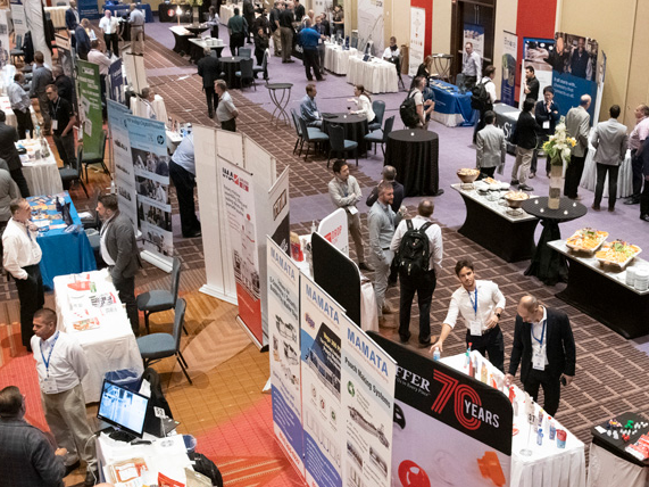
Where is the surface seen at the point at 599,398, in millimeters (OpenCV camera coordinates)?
(2463, 1389, 6858)

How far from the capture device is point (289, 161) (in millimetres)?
14106

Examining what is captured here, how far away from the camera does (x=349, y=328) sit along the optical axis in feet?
15.5

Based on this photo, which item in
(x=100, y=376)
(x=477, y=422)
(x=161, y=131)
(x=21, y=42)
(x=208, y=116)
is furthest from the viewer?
(x=21, y=42)

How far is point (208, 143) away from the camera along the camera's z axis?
866cm

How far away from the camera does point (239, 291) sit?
340 inches

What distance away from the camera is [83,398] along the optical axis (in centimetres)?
639

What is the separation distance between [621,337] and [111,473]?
5280mm

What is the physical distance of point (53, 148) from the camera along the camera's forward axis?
49.0 ft

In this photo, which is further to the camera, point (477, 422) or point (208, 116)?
point (208, 116)

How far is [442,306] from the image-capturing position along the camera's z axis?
8840mm

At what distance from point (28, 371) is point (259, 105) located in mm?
11328

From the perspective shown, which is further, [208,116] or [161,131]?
[208,116]

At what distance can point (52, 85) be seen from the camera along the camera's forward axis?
13091 millimetres

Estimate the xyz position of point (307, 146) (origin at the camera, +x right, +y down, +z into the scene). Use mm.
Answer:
(-286, -1762, 14673)

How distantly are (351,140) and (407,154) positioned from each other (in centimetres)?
200

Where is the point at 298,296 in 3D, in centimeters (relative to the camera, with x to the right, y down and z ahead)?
(-17, 37, 555)

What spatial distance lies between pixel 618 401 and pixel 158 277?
5.60 m

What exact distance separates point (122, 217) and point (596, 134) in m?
6.92

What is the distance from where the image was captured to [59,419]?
621 centimetres

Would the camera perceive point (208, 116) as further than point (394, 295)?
Yes

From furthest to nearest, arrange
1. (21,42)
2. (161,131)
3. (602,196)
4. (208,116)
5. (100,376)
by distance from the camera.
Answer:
(21,42) > (208,116) > (602,196) > (161,131) > (100,376)

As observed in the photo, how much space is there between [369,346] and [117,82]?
10536 millimetres
